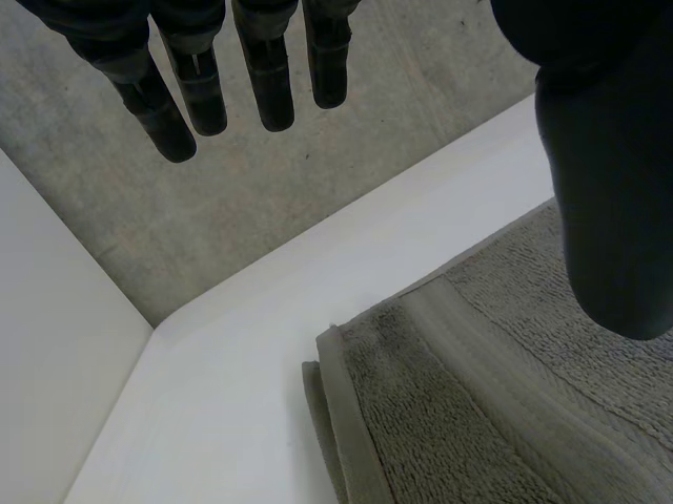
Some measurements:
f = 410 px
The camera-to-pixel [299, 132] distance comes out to 25 inches.
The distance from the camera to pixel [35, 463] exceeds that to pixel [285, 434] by 3 inches.
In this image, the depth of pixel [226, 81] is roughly 23 inches.
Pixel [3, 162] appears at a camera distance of 22 inches.
